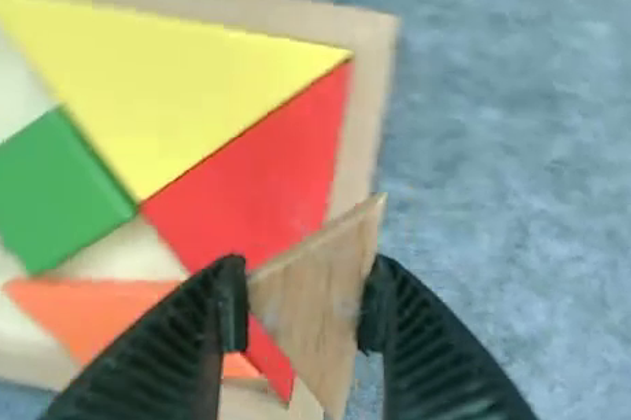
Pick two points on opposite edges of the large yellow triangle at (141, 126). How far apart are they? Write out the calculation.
Actual size: about 4.5 cm
Edge pixels: (129, 191), (162, 17)
Size in pixels = sqrt((162 - 129)^2 + (191 - 17)^2) = 177 px
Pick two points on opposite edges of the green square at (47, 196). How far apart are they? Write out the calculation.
Actual size: about 3.4 cm
Edge pixels: (5, 140), (85, 245)
Size in pixels = sqrt((85 - 5)^2 + (245 - 140)^2) = 132 px
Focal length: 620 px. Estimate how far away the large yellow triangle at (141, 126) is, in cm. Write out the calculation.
Distance from the camera = focal length * actual size / size in pixels = 620 * 4.5 / 177 = 15.8 cm
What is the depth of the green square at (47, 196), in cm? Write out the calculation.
Distance from the camera = focal length * actual size / size in pixels = 620 * 3.4 / 132 = 16.0 cm
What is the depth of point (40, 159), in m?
0.162
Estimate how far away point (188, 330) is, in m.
0.101
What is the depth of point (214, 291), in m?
0.112
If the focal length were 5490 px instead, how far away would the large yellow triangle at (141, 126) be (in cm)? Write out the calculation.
Distance from the camera = focal length * actual size / size in pixels = 5490 * 4.5 / 177 = 139.6 cm
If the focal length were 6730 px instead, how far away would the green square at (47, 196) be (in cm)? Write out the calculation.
Distance from the camera = focal length * actual size / size in pixels = 6730 * 3.4 / 132 = 173.3 cm
